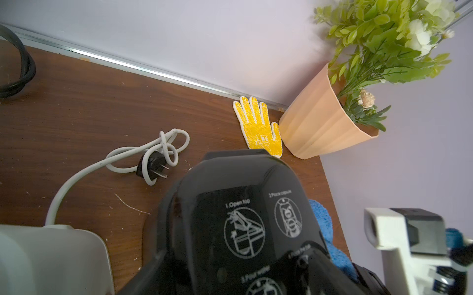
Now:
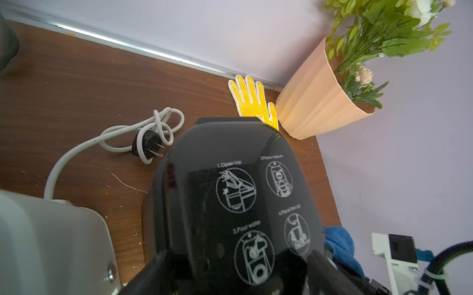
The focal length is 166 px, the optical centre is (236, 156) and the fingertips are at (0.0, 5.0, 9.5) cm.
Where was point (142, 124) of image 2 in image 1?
[148, 145]
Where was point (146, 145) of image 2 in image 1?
[151, 167]
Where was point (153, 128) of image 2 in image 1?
[158, 150]
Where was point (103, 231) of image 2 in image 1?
[102, 256]
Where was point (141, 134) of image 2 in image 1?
[147, 156]
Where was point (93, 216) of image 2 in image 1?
[94, 240]
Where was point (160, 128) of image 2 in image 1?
[165, 149]
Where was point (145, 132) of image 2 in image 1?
[151, 153]
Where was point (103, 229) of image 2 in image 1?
[102, 254]
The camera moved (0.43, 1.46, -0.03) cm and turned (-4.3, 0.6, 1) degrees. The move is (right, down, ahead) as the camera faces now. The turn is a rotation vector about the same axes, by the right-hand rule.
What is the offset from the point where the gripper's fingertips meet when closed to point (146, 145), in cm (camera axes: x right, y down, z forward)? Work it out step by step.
In image 1: (151, 167)
Lens distortion: small, but non-square pixels can throw off triangulation
Depth: about 25.8 cm
Right of the camera: about -14.0 cm
Down from the camera: about -1.5 cm
Offset = (right, down, depth) - fingertips = (-14.0, -1.5, 25.8) - (0.0, 5.0, 9.5) = (-14.0, -6.5, 16.3) cm
Is that point where the fingertips would close? no
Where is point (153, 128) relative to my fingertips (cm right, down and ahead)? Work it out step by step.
In image 1: (158, 150)
Lens distortion: small, but non-square pixels can throw off triangulation
Depth: about 27.7 cm
Right of the camera: about -14.0 cm
Down from the camera: about -4.3 cm
Offset = (right, down, depth) - fingertips = (-14.0, -4.3, 27.7) - (0.0, 5.0, 9.5) = (-14.0, -9.3, 18.2) cm
Is that point where the fingertips would close? no
